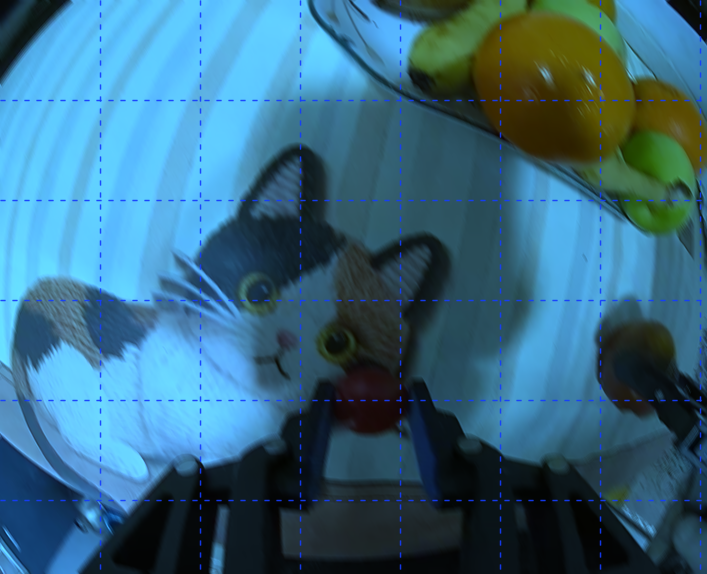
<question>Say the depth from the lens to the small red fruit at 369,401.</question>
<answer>~10.6 centimetres</answer>
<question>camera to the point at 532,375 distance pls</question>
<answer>~14.1 centimetres</answer>
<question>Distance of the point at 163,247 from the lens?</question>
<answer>~11.1 centimetres</answer>
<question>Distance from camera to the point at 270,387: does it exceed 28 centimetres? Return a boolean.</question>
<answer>False</answer>
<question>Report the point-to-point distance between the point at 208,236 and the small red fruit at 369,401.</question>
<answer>~9.3 centimetres</answer>
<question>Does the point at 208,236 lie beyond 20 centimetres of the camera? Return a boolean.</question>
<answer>False</answer>
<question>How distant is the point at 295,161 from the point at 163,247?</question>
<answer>~6.8 centimetres</answer>
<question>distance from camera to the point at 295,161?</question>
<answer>~11.6 centimetres</answer>
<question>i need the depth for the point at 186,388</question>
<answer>~11.5 centimetres</answer>
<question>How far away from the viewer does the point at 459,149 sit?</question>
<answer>~12.6 centimetres</answer>
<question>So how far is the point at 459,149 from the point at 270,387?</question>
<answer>~13.9 centimetres</answer>
